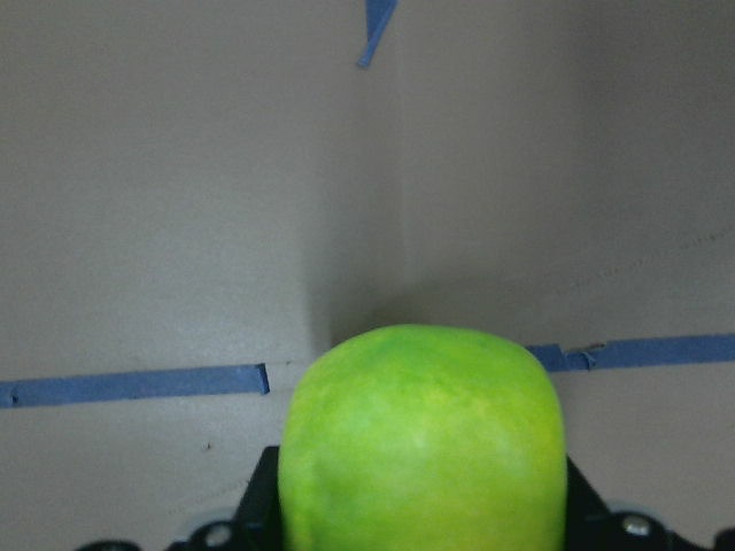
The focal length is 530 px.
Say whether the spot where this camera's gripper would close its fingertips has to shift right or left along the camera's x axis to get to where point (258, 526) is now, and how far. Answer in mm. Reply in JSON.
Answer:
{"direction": "left", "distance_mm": 36}

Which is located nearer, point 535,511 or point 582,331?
point 535,511

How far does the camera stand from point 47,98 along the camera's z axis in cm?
17.1

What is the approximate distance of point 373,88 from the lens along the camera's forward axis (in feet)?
0.554

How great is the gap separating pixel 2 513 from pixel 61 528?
0.022 metres

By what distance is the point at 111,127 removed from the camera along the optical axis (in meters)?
0.172

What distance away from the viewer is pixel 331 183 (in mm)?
174

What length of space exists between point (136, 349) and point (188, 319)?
0.022 meters

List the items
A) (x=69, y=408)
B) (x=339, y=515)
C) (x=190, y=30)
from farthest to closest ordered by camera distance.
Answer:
(x=69, y=408), (x=190, y=30), (x=339, y=515)

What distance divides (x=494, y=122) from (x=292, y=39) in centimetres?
6.9

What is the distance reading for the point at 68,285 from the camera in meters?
0.181

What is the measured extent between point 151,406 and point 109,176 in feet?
0.263

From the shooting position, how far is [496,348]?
0.463 feet

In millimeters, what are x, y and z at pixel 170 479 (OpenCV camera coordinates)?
(-72, 73, 192)

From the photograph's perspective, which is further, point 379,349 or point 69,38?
point 69,38

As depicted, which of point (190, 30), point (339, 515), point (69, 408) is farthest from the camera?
point (69, 408)

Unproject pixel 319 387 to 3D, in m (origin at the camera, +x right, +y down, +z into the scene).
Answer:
(-0.013, 0.028, 0.134)

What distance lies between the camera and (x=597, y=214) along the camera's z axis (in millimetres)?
174

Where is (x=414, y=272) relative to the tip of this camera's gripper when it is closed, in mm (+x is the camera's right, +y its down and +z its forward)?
(3, -59, 18)

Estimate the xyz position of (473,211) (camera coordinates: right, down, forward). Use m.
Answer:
(0.034, -0.021, 0.174)

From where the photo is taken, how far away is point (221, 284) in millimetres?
180

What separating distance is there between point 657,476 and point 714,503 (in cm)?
2.4

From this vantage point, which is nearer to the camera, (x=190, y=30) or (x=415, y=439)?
(x=415, y=439)

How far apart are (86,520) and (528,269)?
0.182m

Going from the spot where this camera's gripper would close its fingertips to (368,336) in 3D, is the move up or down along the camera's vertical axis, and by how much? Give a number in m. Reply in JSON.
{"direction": "up", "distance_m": 0.041}

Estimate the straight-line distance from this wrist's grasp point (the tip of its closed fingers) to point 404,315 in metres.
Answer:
0.049

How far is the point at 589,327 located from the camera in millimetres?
180
